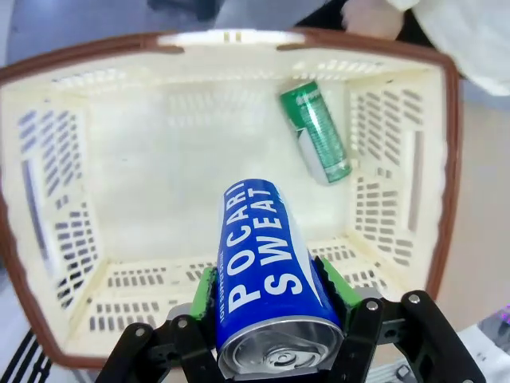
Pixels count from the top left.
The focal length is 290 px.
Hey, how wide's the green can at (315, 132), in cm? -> Something like 5.0 cm.
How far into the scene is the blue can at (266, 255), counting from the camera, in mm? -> Roughly 121 mm.
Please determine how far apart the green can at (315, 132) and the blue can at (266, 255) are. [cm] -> The distance is about 24.9 cm.
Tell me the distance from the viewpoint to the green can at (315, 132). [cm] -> It's 33.8 cm away.
